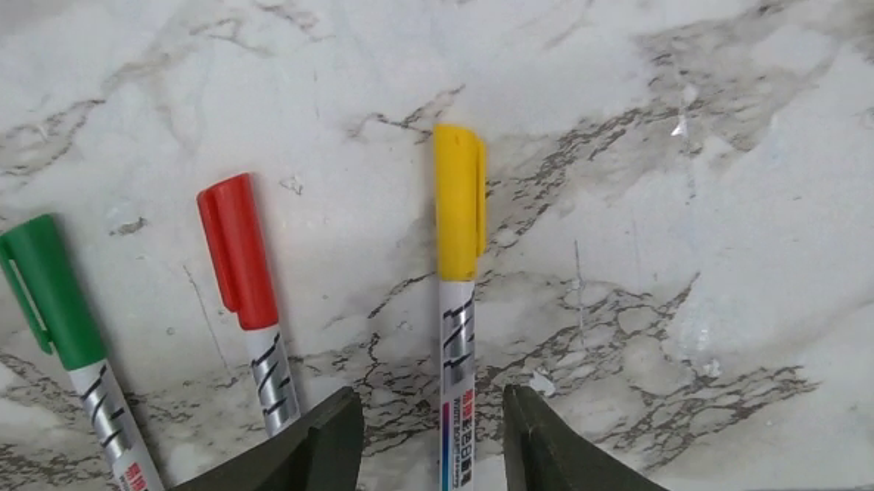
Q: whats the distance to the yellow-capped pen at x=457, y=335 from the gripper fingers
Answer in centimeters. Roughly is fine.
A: 2
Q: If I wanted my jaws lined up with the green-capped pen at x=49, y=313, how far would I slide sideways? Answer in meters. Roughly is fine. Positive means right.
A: -0.10
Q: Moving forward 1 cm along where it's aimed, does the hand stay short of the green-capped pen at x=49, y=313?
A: yep
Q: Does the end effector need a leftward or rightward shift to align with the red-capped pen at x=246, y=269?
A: left
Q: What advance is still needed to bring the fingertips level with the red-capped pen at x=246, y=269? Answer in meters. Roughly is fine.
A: 0.03
